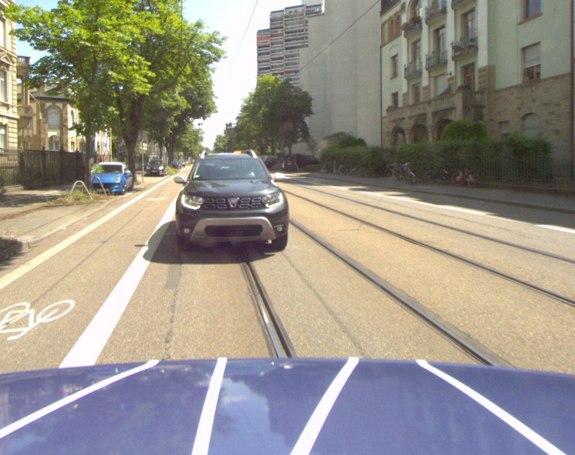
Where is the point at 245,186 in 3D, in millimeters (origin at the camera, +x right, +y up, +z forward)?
(-803, 737, 6825)

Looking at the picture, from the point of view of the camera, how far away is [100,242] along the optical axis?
7.70 metres

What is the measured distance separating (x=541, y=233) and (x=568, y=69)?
15666 millimetres

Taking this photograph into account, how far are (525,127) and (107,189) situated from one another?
22.4 metres

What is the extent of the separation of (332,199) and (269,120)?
41.4m

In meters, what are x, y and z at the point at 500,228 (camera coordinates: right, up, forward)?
(4.63, 0.08, 9.76)

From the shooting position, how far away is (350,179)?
89.1 feet

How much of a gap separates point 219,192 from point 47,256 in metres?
3.53

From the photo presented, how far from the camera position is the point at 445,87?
29016 millimetres

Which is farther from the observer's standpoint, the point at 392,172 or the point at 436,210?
the point at 392,172

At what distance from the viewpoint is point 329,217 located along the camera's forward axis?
10.7 meters

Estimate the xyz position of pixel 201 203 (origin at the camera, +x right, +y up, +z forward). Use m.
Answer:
(-1.31, 0.35, 5.60)

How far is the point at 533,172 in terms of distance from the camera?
20096 millimetres

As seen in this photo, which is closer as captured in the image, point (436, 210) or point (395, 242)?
point (395, 242)

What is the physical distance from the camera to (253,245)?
6.03m

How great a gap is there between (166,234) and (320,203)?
22.1 feet

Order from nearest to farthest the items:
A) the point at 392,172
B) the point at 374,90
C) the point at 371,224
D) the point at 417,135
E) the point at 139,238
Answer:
the point at 139,238
the point at 371,224
the point at 392,172
the point at 417,135
the point at 374,90

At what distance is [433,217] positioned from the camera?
11207mm

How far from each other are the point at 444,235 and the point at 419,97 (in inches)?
1090

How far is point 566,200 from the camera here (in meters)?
14.1

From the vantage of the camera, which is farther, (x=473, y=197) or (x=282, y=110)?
(x=282, y=110)

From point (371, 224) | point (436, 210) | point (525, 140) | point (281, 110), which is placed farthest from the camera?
point (281, 110)

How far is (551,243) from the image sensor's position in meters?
8.27
